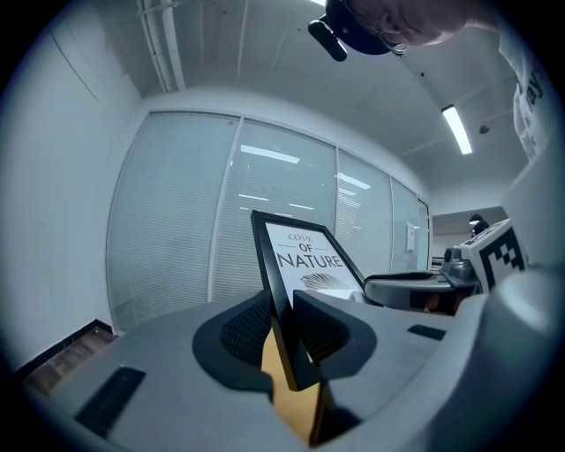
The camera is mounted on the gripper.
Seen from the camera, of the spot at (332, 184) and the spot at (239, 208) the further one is the spot at (332, 184).
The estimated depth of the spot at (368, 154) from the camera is 1.67 m.
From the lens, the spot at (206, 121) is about 1.02 m away.
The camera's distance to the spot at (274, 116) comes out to 1.24 m.
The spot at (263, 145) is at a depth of 1.18 m.
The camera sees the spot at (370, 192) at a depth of 1.58 m.
